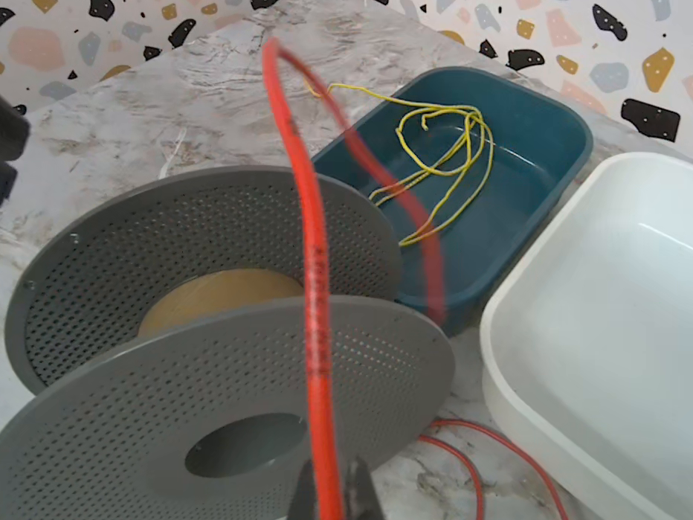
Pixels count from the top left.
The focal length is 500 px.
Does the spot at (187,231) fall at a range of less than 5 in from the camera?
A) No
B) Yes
A
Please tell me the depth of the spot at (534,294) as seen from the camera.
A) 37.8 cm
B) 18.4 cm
A
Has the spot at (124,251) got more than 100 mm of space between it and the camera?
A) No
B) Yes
B
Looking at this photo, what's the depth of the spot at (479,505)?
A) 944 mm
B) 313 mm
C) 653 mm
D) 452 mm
B
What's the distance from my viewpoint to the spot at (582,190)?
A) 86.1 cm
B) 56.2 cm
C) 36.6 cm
C
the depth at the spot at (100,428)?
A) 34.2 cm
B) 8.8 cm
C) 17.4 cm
C
